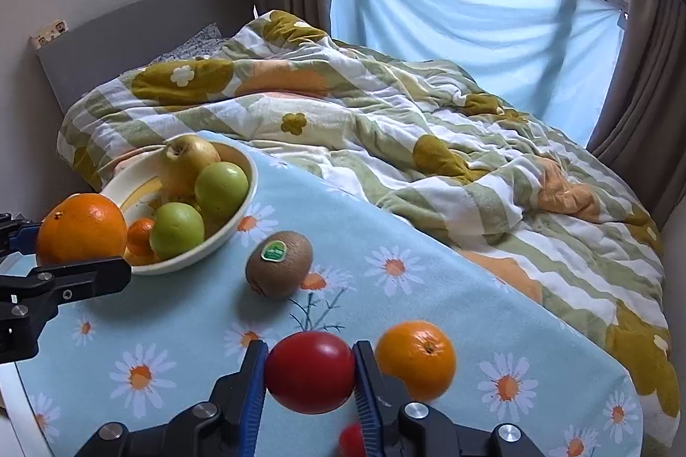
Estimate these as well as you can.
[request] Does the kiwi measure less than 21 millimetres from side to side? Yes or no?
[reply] no
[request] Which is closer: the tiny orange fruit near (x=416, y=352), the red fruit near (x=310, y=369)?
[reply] the red fruit
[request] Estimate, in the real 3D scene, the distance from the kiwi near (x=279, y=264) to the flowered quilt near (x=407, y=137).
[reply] 542 millimetres
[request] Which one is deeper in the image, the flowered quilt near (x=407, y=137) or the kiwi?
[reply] the flowered quilt
